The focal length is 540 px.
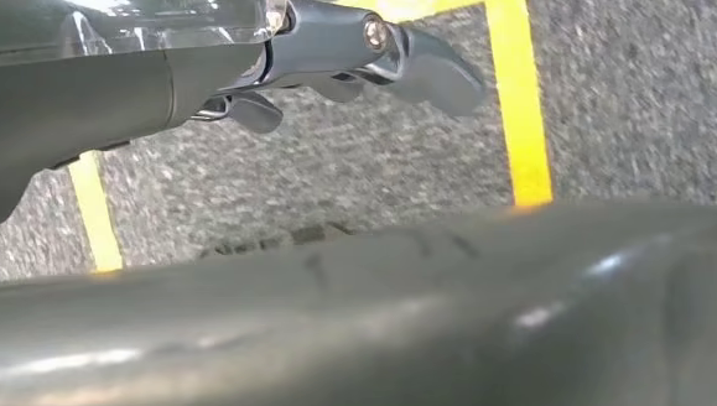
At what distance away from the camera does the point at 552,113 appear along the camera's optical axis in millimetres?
334

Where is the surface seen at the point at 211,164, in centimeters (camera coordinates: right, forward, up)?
(-11.2, 40.4, 2.9)

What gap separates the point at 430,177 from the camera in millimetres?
362

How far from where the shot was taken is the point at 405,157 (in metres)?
0.36

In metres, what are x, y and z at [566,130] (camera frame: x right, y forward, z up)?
(0.128, 0.333, 0.044)

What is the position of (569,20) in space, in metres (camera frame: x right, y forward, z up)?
(0.124, 0.322, 0.108)

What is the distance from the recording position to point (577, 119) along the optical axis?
1.084ft

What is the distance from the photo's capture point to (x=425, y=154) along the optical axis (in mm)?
359

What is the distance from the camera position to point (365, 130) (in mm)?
368

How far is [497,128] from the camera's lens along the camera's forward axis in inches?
13.56

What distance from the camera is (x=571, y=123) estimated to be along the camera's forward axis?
33.1cm

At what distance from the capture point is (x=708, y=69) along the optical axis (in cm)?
30.7
